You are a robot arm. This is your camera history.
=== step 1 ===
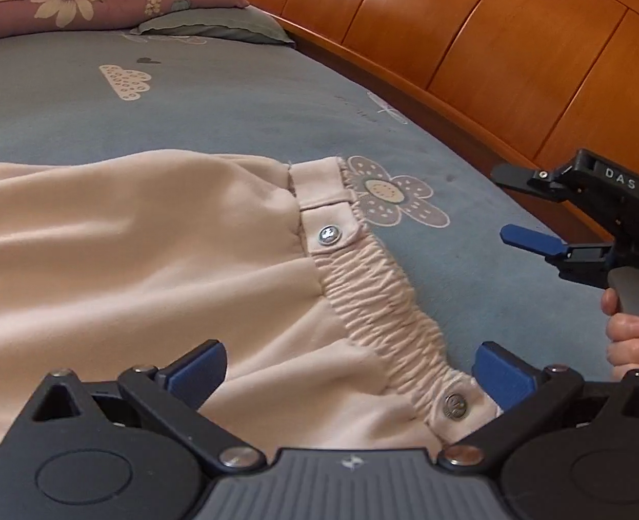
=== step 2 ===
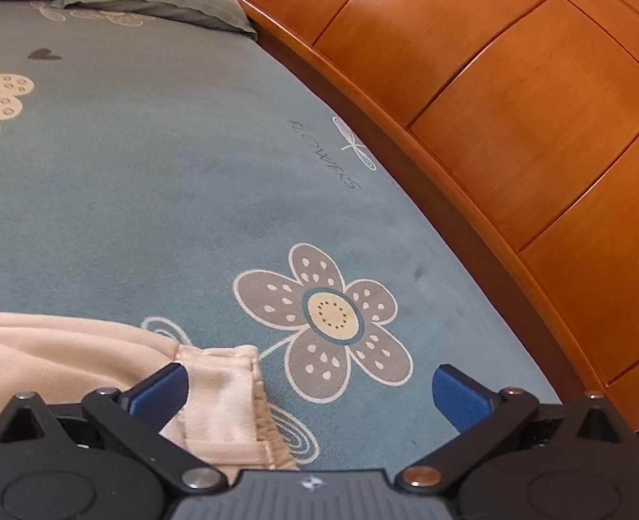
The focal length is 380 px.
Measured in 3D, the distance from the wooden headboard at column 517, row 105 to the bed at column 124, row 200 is 51.5 centimetres.
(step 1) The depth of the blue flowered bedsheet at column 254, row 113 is 46.2 centimetres.
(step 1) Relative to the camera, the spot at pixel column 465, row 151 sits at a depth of 63.9 centimetres.
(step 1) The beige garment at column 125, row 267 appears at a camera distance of 19.9 centimetres.
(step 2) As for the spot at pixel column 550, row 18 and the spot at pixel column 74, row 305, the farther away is the spot at pixel column 550, row 18.
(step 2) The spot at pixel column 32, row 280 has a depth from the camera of 16.4 centimetres.
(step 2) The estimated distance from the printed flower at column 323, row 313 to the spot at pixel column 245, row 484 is 23.4 centimetres.
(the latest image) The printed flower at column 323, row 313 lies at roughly 28.9 centimetres from the camera.
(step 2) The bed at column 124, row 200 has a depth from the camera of 24.1 centimetres.
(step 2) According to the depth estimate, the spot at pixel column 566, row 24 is 40.8 centimetres from the camera.
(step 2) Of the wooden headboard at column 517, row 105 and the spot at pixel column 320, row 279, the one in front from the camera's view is the spot at pixel column 320, row 279.
